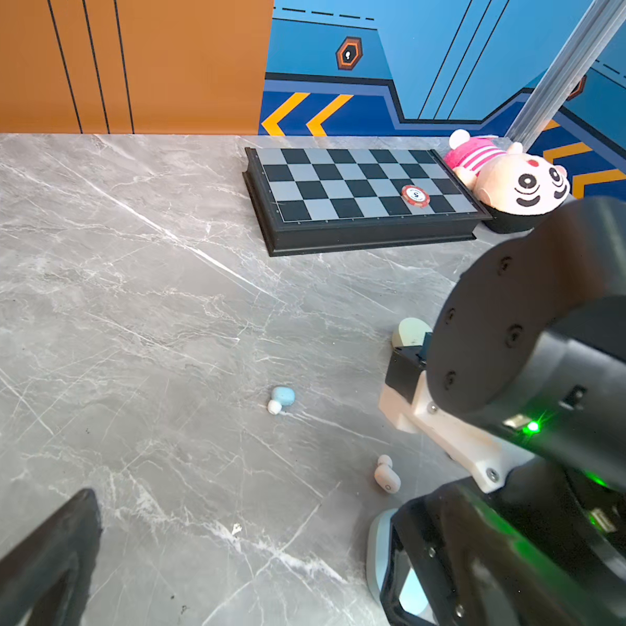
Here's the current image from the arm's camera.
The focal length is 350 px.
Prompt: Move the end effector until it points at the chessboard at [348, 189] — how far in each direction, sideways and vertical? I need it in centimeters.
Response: right: 10.7, up: 0.9

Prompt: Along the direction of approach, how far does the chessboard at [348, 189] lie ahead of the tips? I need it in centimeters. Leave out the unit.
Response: 41.9

